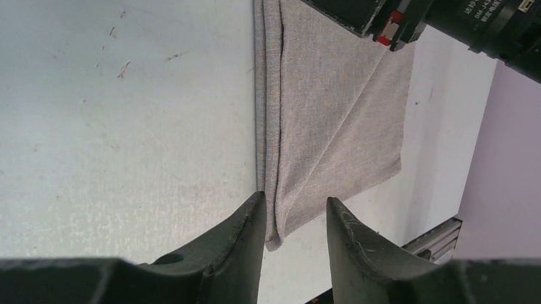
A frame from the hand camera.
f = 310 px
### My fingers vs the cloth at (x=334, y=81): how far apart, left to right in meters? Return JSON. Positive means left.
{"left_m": -0.037}

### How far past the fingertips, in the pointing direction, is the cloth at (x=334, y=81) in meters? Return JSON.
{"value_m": 0.175}

